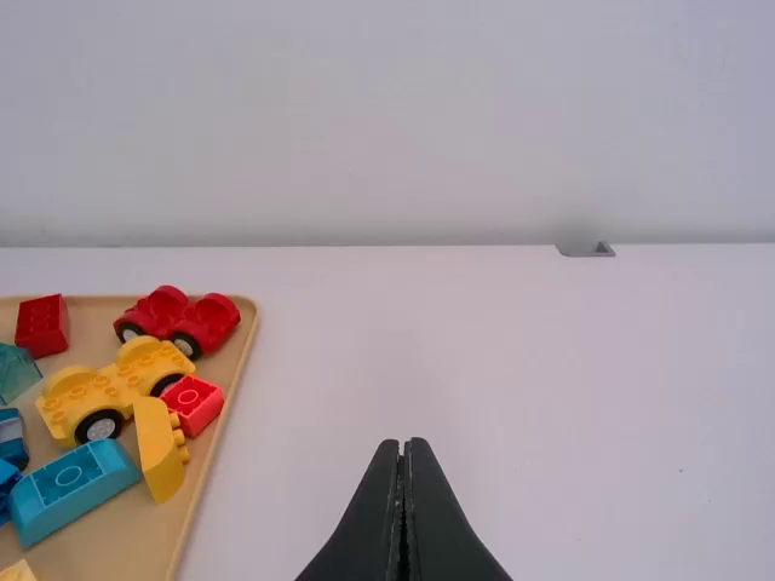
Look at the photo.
For someone standing behind the camera and looking the same way, is the yellow car near [98, 393] to their right or left?
left

With x increasing rightward, is the step dx from the image centre to the tray near [133, 534] positive?
no

